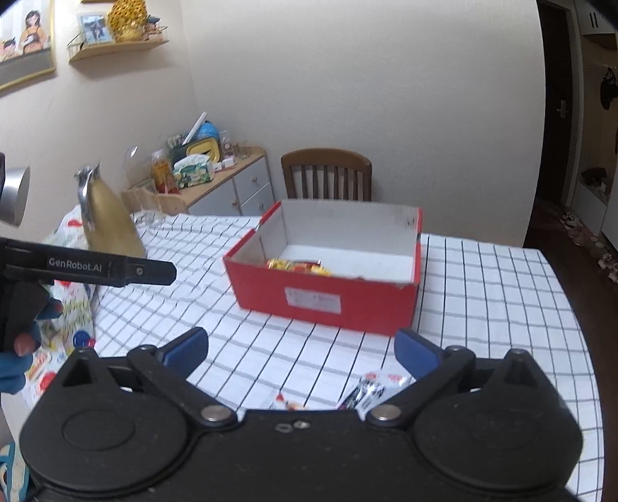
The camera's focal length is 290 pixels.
What is the direct line distance between the black-and-white packet at (373, 390) and the gold jug at (108, 224) in millimetres?
Answer:
636 mm
Estimate how far from the lens the red cardboard box at (325, 297) is. Give it in millimetres.
Answer:
381 mm
Please determine how far apart the spot at pixel (357, 186) and the low cabinet at (232, 185) are. Give it in millimetres.
Answer:
520 mm
distance camera the low cabinet at (232, 185)
Give it in millimetres.
Answer:
1085 mm
Tell me if the spot at pixel (180, 191) is beyond 700 mm from the camera.
Answer:
yes
